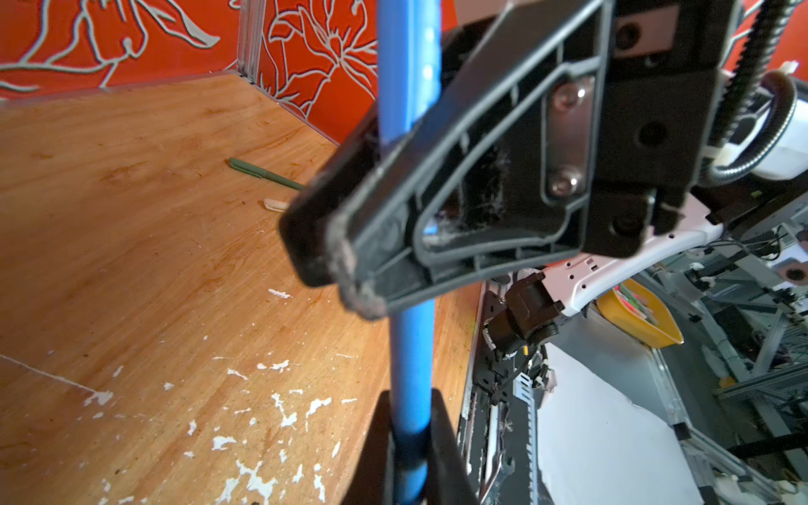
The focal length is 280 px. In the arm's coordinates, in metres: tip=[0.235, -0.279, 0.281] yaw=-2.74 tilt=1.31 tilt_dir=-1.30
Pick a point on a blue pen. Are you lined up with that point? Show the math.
Blue pen: at (411, 359)
Spot straight below the gripper: below the image
Error right in the image ≈ -0.015 m
Error up in the image ≈ -0.002 m
Image right, in the arm's axes = (cos(yaw), sin(yaw)) = (cos(-2.74), sin(-2.74)) = (-0.920, -0.391)
Image up, in the arm's axes = (-sin(yaw), cos(yaw)) = (0.391, -0.920)
Move = error right × image right + error up × image up = -0.015 × (-0.920, -0.391) + (-0.002) × (0.391, -0.920) = (0.013, 0.008) m
Goal = tip + move = (0.235, -0.279) + (0.013, 0.008) = (0.248, -0.271) m
Distance to move = √(0.013² + 0.008²) = 0.015 m
Lined up (within 0.02 m)? 0.015 < 0.02, so yes
